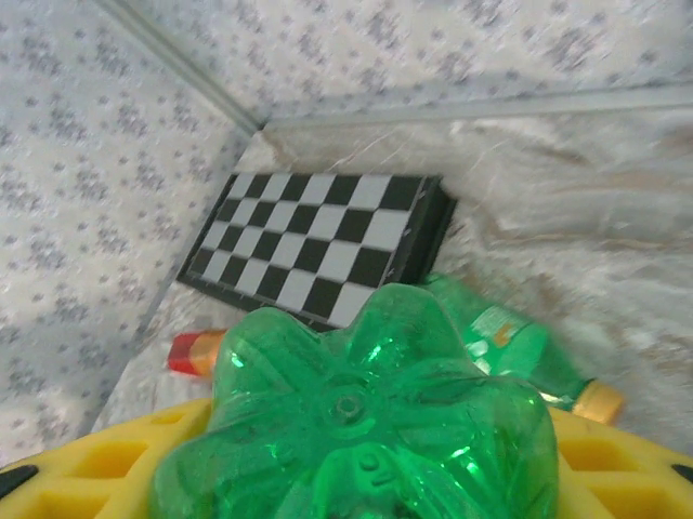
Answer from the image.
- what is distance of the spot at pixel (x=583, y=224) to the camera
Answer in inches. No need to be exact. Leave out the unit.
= 13
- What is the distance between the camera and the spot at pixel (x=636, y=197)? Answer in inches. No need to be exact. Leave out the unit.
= 13
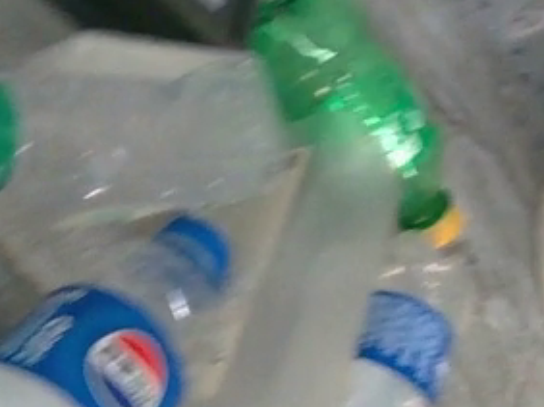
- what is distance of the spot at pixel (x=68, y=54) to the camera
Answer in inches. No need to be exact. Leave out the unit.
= 9
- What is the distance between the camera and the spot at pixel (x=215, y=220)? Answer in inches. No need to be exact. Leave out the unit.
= 12
